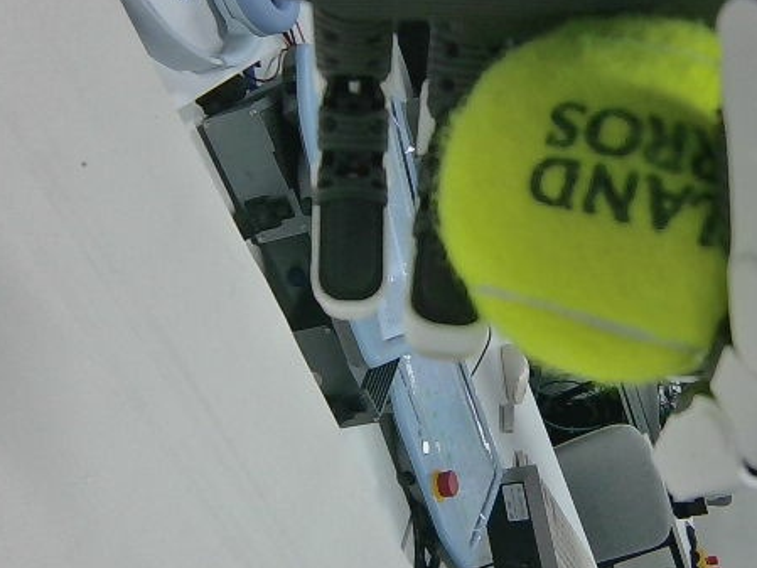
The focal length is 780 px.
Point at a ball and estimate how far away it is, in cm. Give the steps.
Pixel: (584, 199)
Endpoints: (574, 21), (588, 380)
Span in the image = √((588 − 574)² + (380 − 21)²) = 359 px
True span ≈ 5.1 cm
Distance = focal length × true span ÷ span in the image = 780 × 5.1 ÷ 359 = 11.1 cm
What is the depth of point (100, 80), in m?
0.460
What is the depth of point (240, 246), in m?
0.552
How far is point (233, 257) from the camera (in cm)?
54.4
